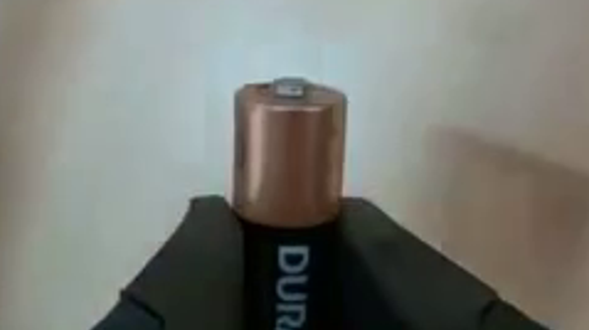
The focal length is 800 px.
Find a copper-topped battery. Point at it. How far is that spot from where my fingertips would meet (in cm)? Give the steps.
Where the fingertips would meet: at (286, 240), depth ≈ 11.0 cm
Copper-topped battery: at (289, 107), depth ≈ 8.7 cm
Ahead = object depth − fingertip depth = 8.7 − 11.0 = -2.3 cm
Right of the fingertips ≈ -0.2 cm
Down from the fingertips ≈ -1.8 cm
Straight-line distance = √(ahead² + right² + down²) = √((-2.3)² + (-0.2)² + (-1.8)²) = 2.9 cm
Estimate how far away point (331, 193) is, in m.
0.09
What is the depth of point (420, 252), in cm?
8.6
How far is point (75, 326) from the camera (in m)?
0.19
